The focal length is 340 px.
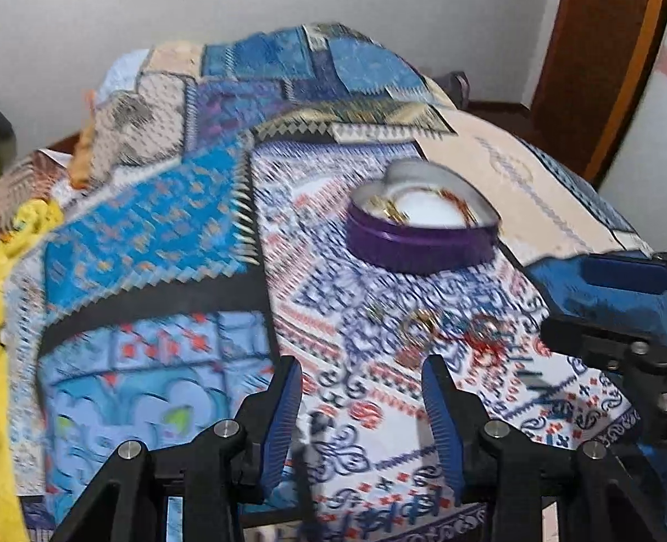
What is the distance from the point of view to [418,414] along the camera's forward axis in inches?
5.83

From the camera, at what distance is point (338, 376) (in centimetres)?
17.1

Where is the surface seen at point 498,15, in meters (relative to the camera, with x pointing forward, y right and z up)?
(1.305, 0.873, 1.446)

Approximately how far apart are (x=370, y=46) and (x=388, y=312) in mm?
773

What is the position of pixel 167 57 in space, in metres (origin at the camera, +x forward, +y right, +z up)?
(0.590, -0.390, 0.486)

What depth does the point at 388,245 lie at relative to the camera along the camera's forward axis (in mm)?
196

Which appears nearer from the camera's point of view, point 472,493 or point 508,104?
point 472,493

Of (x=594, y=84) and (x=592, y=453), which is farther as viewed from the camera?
(x=594, y=84)

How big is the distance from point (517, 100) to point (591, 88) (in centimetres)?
67.2

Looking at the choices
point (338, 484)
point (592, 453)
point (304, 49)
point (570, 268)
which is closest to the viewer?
point (592, 453)

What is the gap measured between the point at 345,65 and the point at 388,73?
0.100 meters

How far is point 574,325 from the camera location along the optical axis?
0.108m

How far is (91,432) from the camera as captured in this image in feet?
0.429

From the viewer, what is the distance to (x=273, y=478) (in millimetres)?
72

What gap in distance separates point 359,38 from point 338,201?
0.699m

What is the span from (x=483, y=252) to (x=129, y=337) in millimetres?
223

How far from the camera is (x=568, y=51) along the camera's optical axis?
49.89 inches

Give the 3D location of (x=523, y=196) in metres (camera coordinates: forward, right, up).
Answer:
(0.292, 0.188, 0.076)

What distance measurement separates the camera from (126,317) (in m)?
0.173

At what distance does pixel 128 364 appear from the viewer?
0.156m

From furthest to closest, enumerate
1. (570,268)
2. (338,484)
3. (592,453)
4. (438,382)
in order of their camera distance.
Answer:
(570,268) > (338,484) > (438,382) > (592,453)

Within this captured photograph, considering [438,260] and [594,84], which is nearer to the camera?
[438,260]

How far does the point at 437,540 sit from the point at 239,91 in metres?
0.674
